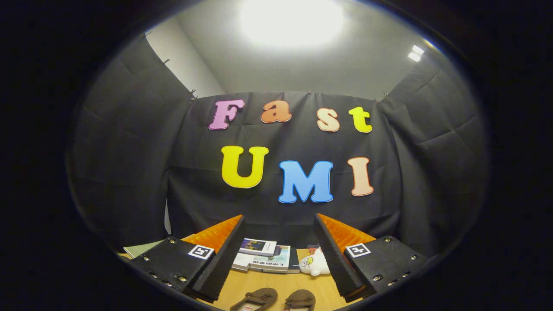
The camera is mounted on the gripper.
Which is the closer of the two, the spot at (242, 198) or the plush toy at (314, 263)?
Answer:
the plush toy at (314, 263)
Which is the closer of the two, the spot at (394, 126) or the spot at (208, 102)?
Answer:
the spot at (394, 126)
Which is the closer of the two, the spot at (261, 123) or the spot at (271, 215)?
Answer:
the spot at (271, 215)
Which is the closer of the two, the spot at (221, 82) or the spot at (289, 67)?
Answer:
the spot at (289, 67)
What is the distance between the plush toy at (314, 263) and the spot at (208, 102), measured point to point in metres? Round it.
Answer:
1.56 m
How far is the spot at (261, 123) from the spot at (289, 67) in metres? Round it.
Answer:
1.59 m
